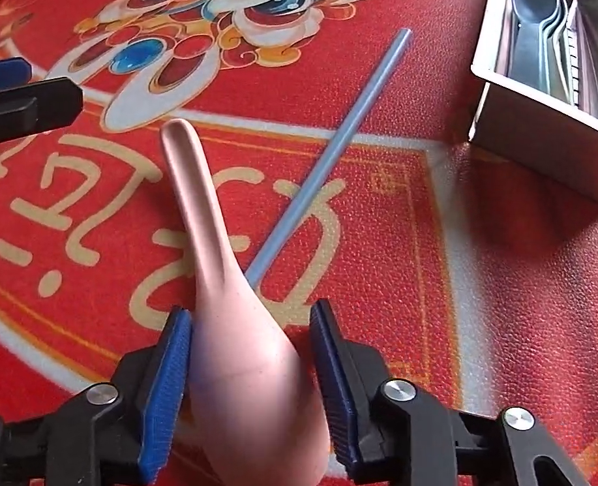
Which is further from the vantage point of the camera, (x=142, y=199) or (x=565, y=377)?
(x=142, y=199)

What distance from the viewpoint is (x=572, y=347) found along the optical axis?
0.396 feet

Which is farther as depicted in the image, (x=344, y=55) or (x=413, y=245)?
(x=344, y=55)

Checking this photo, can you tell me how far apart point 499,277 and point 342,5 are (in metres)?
0.204

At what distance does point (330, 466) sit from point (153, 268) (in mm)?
94

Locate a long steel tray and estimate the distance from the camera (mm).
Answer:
(568, 153), 142 mm

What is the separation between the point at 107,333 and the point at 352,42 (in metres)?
0.198

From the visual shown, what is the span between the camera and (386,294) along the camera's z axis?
136 mm

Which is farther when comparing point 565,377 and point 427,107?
point 427,107

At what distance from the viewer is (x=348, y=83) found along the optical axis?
0.193m

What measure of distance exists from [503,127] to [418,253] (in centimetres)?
6.9

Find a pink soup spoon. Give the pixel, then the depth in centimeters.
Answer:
(248, 375), 10.7 centimeters

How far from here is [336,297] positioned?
13.6 centimetres

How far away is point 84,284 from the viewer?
0.140 metres

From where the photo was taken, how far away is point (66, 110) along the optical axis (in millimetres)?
123

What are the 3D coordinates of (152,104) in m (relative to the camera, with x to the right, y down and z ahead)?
(-0.075, -0.073, 0.192)

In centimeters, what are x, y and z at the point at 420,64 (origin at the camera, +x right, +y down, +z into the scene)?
(7.0, -9.7, 20.1)

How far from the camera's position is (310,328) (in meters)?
0.121

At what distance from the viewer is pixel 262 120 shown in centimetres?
18.1

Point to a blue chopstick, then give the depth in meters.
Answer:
[340,141], 0.166 meters
